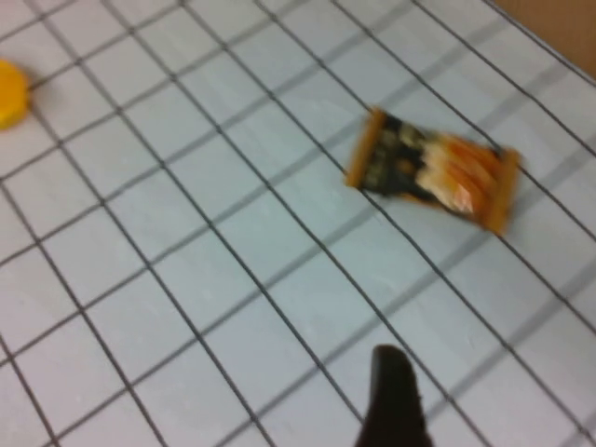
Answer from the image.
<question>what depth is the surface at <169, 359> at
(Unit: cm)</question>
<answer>It's 27.8 cm away.</answer>
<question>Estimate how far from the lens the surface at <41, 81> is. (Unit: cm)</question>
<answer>Estimated at 34.9 cm.</answer>
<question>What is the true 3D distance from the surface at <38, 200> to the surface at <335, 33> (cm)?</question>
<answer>Around 20.7 cm.</answer>
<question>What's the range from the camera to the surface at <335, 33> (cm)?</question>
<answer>36.3 cm, roughly.</answer>
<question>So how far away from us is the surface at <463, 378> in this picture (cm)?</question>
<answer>Its depth is about 27.3 cm.</answer>
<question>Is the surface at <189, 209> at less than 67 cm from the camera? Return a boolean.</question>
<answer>true</answer>
